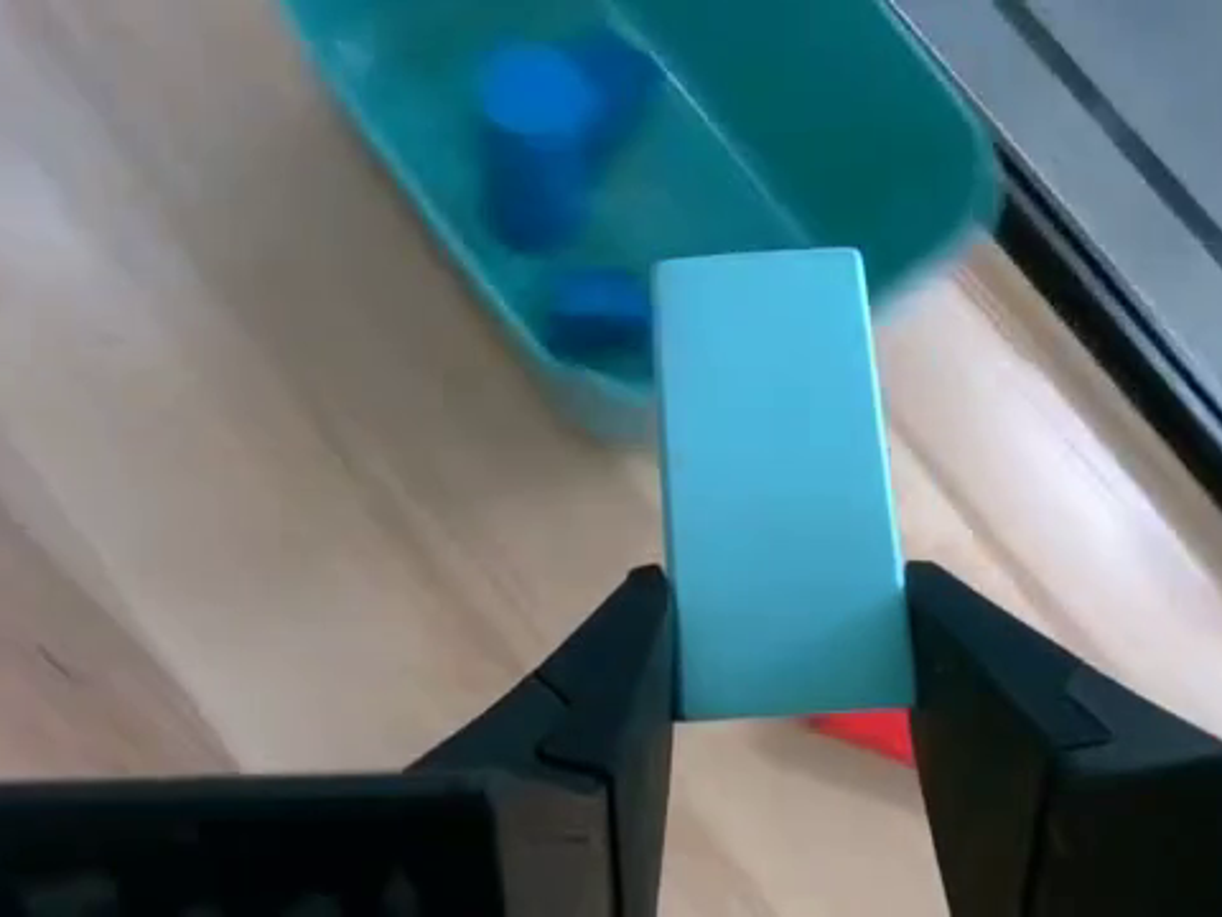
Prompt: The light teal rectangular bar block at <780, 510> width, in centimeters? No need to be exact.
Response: Approx. 3 cm.

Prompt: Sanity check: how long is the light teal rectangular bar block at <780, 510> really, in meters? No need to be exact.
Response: Approx. 0.06 m.

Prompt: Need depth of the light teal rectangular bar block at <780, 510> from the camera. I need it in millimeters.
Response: Approx. 99 mm.

